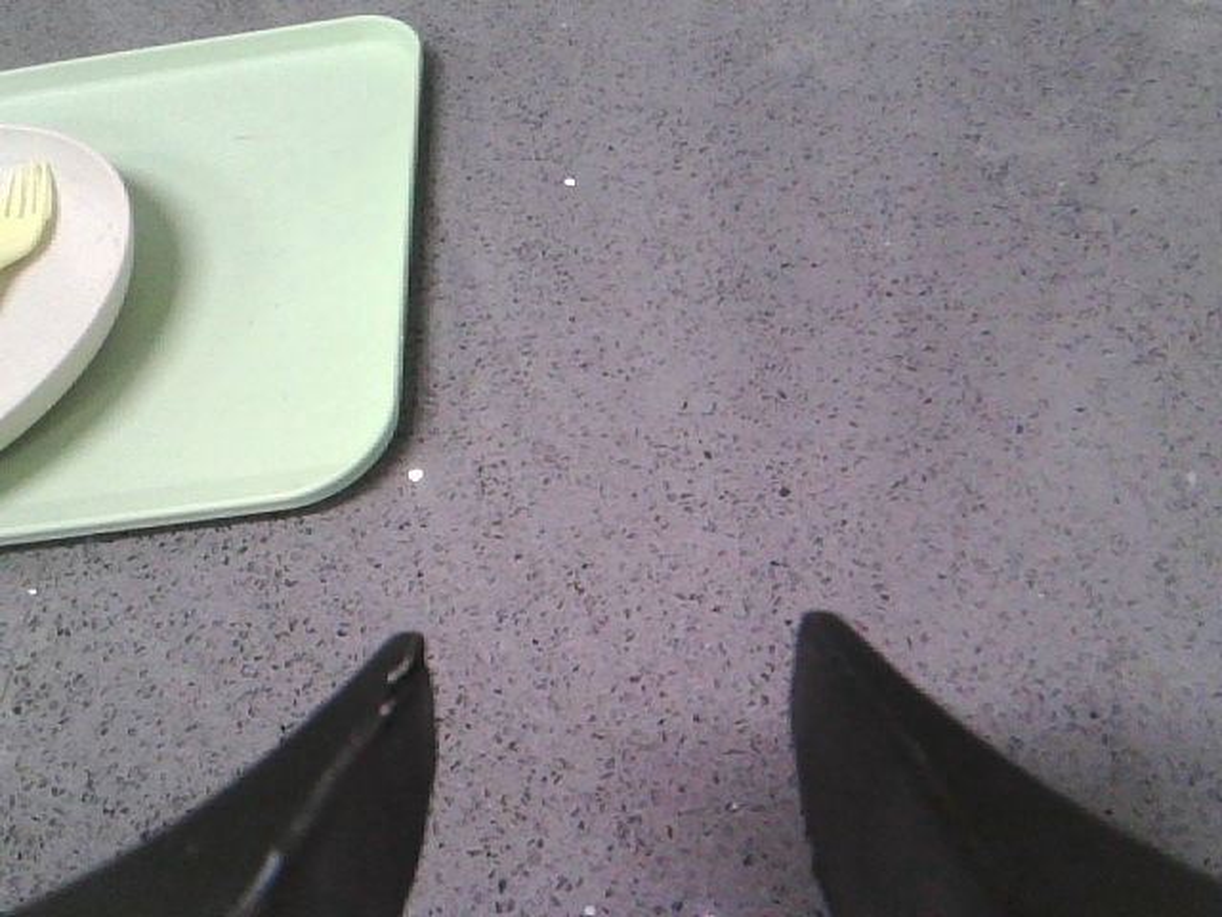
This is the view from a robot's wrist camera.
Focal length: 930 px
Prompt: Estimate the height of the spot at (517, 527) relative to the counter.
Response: about 0 millimeters

